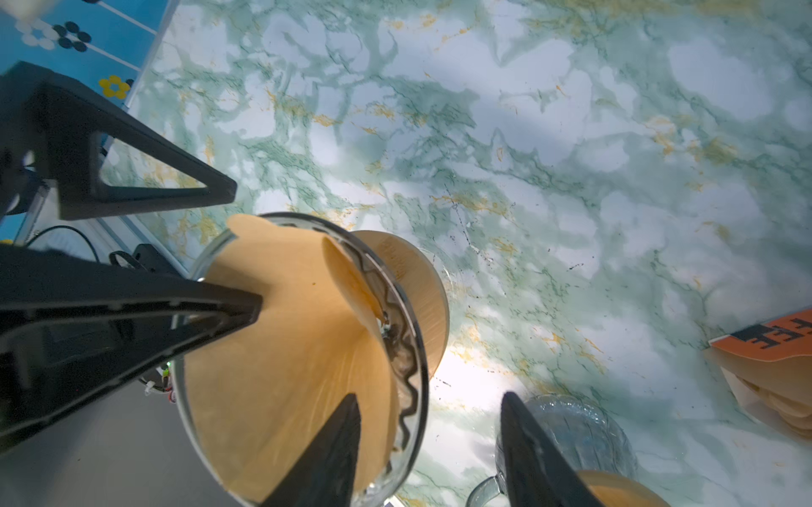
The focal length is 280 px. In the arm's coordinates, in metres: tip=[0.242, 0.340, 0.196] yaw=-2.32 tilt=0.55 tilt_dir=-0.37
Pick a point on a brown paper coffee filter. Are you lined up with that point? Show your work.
Brown paper coffee filter: at (269, 381)
Spot straight below the gripper: (427, 407)
Error right in the picture ≈ -0.081 m
Error up in the picture ≈ -0.007 m, after correcting for the viewing angle (in raw pixels, the point is above the landing spot)
Picture right, in the arm's axes = (cos(yaw), sin(yaw)) = (cos(-2.32), sin(-2.32)) = (-0.681, -0.732)
Picture up, in the arm's axes = (-sin(yaw), cos(yaw)) = (0.732, -0.681)
Move = error right · picture right + error up · picture up = -0.081 · (-0.681, -0.732) + (-0.007) · (0.732, -0.681) = (0.050, 0.064) m
Goal = tip + move = (0.242, 0.340) + (0.050, 0.064) = (0.292, 0.404) m
Distance to move = √(0.050² + 0.064²) = 0.081 m
Lined up (within 0.02 m)? 0.081 ≥ 0.02, so no
